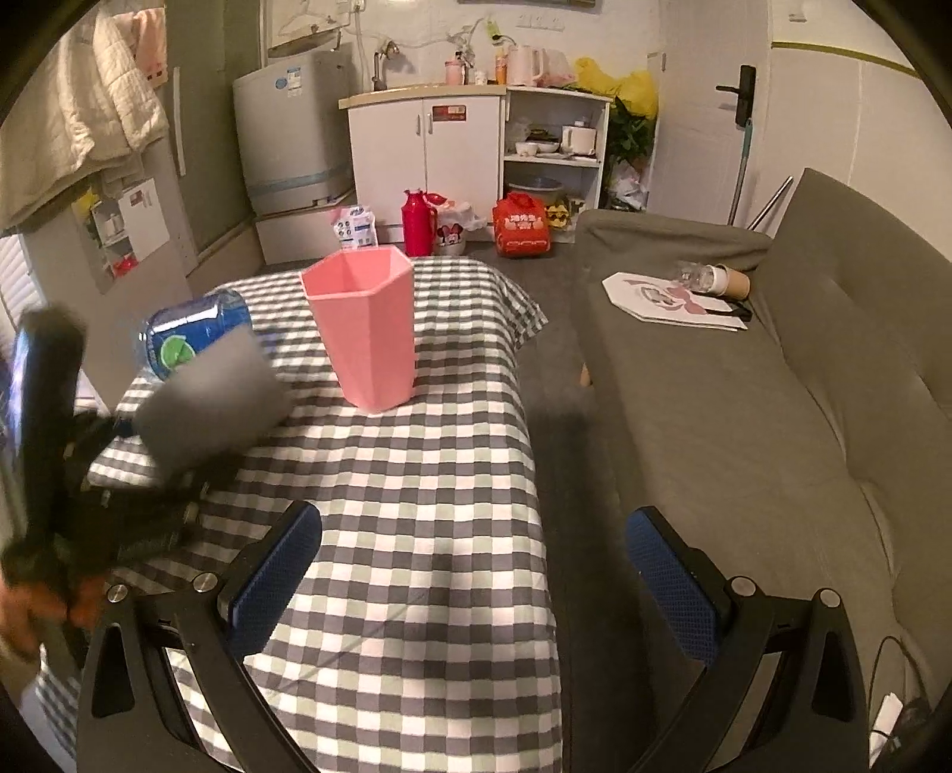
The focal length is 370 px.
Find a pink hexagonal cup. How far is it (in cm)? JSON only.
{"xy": [348, 328], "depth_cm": 18.5}
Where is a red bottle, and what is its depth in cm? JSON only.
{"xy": [417, 213], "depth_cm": 125.3}
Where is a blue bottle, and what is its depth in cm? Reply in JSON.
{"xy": [179, 331], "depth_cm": 22.4}
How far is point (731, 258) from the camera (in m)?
0.736
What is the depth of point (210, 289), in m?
1.260
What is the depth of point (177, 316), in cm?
22.7
